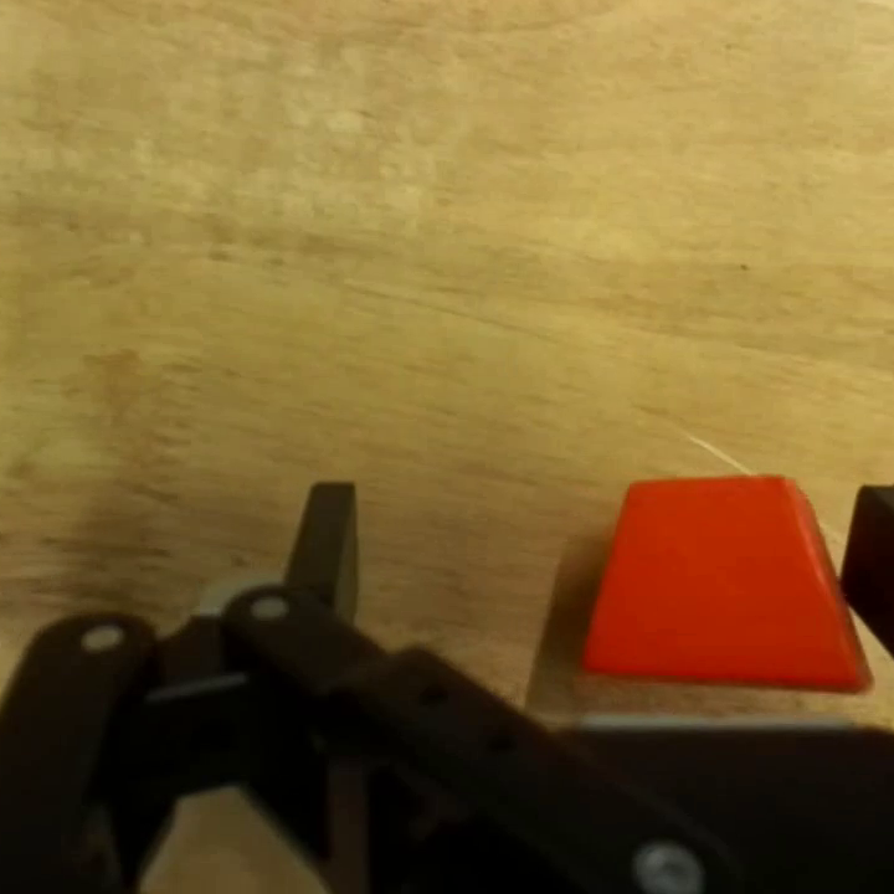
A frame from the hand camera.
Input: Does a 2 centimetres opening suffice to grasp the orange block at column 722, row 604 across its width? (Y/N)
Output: N
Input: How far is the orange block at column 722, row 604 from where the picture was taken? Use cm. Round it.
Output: 14 centimetres
